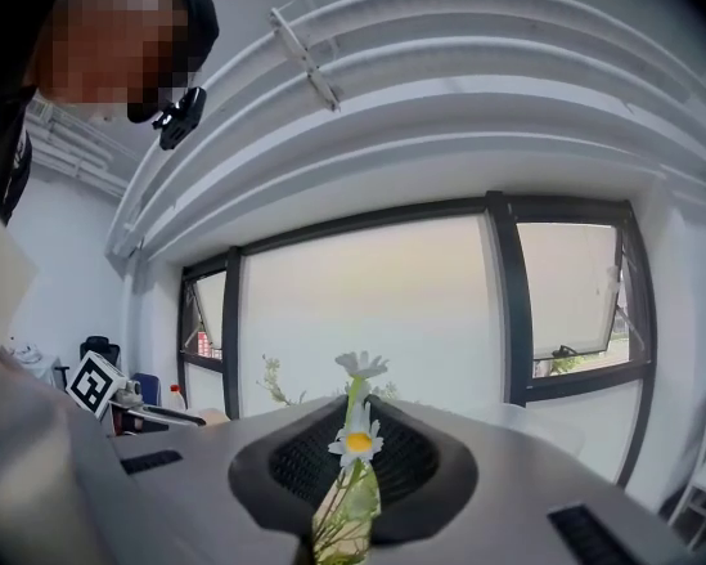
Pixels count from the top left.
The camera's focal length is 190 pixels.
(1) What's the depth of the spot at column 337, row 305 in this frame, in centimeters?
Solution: about 100.2 cm
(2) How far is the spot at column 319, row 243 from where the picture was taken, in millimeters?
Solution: about 1121 mm
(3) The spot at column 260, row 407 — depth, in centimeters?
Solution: about 106.6 cm
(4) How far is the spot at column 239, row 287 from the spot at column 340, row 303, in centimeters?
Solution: about 81.6 cm
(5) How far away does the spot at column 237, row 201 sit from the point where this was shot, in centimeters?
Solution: about 101.8 cm
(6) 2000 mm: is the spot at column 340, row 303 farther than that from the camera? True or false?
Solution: false
